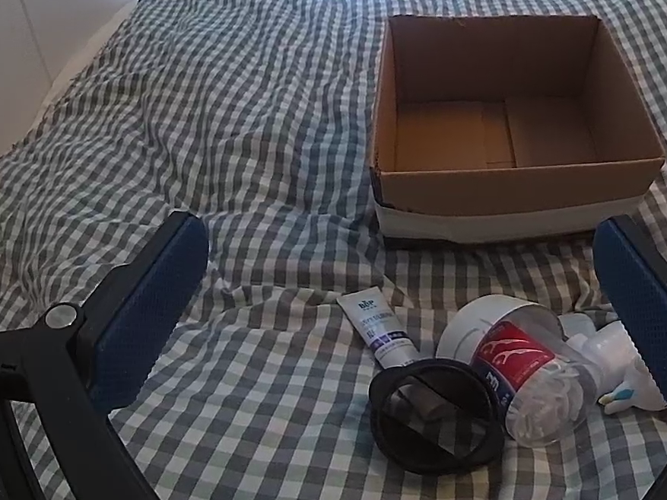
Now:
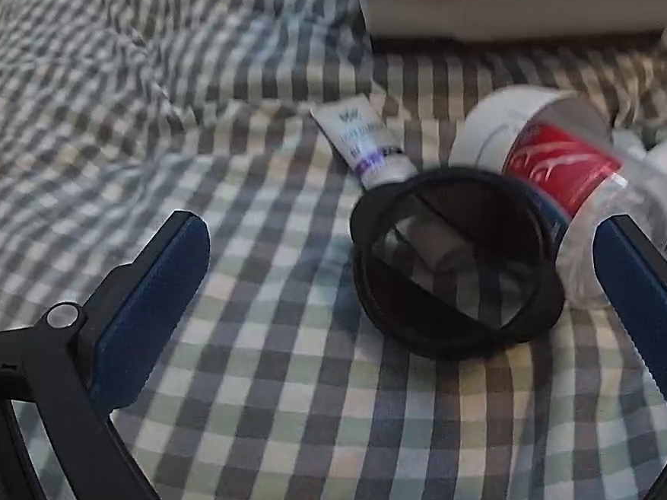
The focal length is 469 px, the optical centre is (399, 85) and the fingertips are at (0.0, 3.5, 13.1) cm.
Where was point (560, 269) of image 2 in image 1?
[508, 423]
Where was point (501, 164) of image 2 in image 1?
[472, 354]
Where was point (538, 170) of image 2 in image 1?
[498, 357]
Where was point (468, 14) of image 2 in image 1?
[462, 226]
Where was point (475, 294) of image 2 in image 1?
[452, 436]
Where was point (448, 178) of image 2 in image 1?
[434, 367]
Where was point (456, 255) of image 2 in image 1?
[441, 409]
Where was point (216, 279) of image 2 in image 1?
[274, 420]
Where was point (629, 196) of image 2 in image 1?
[567, 372]
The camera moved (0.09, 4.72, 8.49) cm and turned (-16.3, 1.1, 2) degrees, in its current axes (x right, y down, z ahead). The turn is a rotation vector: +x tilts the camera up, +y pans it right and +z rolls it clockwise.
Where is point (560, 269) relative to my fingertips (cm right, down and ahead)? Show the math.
Same point in image 1: (508, 423)
Lens distortion: too large to triangulate
Depth ≈ 15.3 cm
Right of the camera ≈ 5.8 cm
Down from the camera ≈ 6.7 cm
Offset = (right, down, depth) - fingertips = (5.8, 6.7, 15.3) - (0.0, 3.5, 13.1) = (5.8, 3.2, 2.2) cm
Between the fingers? no
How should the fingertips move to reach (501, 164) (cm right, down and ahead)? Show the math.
Same point in image 1: (472, 354)
Lens distortion: too large to triangulate
Depth ≈ 17.9 cm
Right of the camera = (x - centre x) · depth / focal length = (501 - 399) · 17.9 / 469 = 3.9 cm
Down from the camera = (y - centre y) · depth / focal length = (164 - 85) · 17.9 / 469 = 3.0 cm
Offset = (right, down, depth) - fingertips = (3.9, 3.0, 17.9) - (0.0, 3.5, 13.1) = (3.9, -0.5, 4.8) cm
Between the fingers? no
